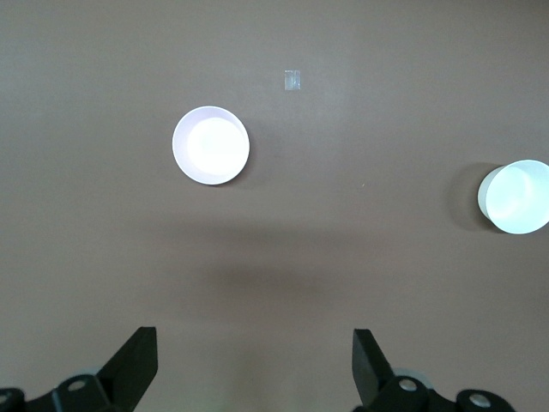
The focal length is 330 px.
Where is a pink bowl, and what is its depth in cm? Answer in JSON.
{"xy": [210, 144], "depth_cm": 55.4}
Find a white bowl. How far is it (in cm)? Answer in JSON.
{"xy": [514, 196], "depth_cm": 56.1}
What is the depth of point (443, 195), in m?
0.57
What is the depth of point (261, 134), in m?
0.55
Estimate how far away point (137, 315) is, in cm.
61.0
